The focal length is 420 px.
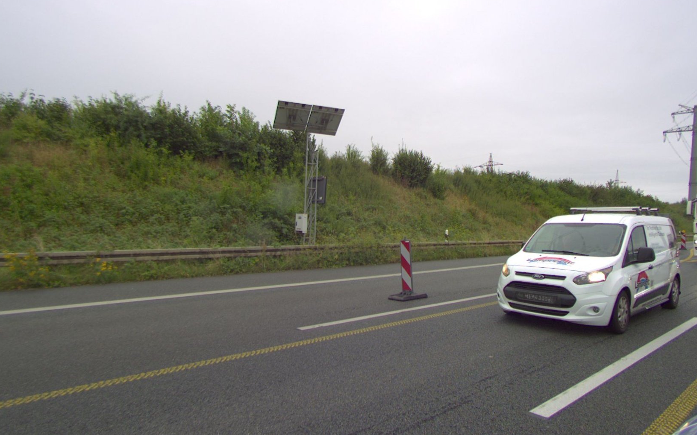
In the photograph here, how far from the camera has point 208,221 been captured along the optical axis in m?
16.7

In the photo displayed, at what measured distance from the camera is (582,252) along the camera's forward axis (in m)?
6.71

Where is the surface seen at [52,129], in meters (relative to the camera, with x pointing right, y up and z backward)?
(-13.08, 3.75, -18.73)

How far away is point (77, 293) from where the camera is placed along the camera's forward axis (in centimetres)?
872

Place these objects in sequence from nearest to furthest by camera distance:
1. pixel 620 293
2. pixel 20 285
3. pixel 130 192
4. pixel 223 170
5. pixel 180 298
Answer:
pixel 620 293 → pixel 180 298 → pixel 20 285 → pixel 130 192 → pixel 223 170

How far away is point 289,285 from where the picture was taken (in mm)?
10288

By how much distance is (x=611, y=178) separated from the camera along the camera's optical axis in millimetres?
69533

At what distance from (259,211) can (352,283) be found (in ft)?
30.4

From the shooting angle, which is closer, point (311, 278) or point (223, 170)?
point (311, 278)

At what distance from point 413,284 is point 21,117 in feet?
57.5

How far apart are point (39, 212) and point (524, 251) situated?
1465 cm

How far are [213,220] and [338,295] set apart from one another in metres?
9.46

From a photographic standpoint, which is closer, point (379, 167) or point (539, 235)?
point (539, 235)

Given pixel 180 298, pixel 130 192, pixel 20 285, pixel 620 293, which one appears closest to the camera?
pixel 620 293

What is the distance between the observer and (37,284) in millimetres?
9615

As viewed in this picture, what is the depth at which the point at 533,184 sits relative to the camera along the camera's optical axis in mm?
46484

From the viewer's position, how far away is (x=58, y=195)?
1473 cm

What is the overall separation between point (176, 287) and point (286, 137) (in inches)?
667

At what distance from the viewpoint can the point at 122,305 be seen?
764 cm

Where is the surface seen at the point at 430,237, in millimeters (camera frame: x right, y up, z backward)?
(4230, -1035, -21993)

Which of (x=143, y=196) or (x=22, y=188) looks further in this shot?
(x=143, y=196)

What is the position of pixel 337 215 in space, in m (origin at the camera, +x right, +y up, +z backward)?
(-0.59, 0.09, -22.46)

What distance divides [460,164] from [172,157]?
28.0 m
